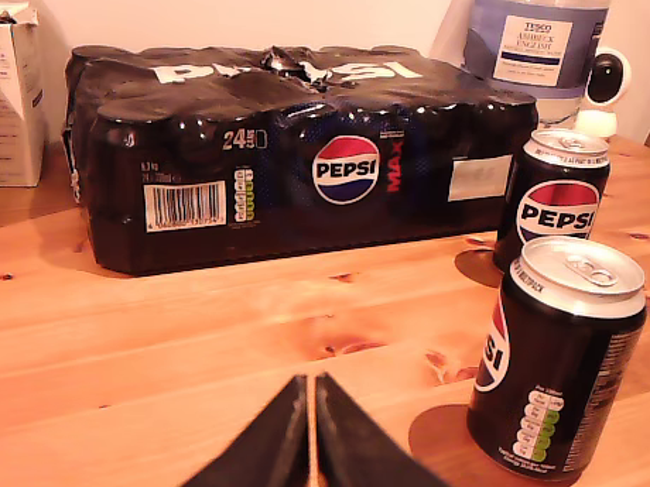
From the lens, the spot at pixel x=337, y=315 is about 17.6 in away.
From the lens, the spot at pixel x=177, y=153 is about 17.5 in away.
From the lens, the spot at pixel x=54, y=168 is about 25.3 in away.
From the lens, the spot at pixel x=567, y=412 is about 12.1 in away.
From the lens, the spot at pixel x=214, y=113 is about 17.7 in away.
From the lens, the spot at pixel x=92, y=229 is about 18.7 in away.
